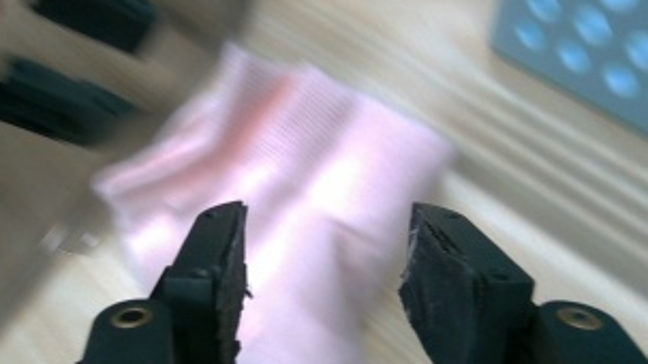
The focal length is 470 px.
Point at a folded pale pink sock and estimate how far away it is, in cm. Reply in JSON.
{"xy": [294, 195], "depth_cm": 16.9}
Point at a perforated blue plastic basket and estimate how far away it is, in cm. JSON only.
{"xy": [636, 52], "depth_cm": 12.4}
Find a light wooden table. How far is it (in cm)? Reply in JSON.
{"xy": [520, 180], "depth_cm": 15.9}
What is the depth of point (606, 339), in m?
0.063
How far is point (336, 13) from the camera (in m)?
0.191
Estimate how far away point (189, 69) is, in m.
0.201
